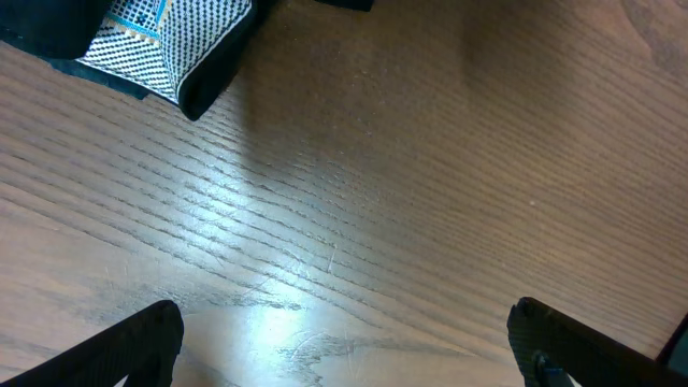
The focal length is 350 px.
- Operator question: how far should I jog the arm left/right and up/down to center on the dark fabric at column 48, row 27 (m)?
- Getting the TCP in line with the dark fabric at column 48, row 27 takes 0.078 m to the left and 0.072 m up.
- Determine the axial distance between the fingertips and the dark fabric at column 48, row 27. (in m)
- The axial distance from the jaws to the dark fabric at column 48, row 27 is 0.030 m.
